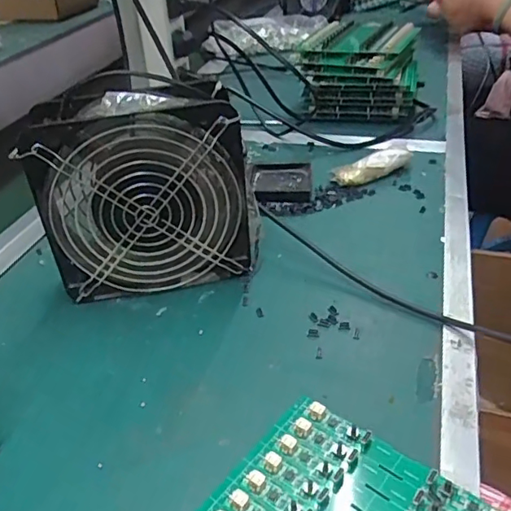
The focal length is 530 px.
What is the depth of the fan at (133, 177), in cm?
41.3
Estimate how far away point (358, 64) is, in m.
0.661
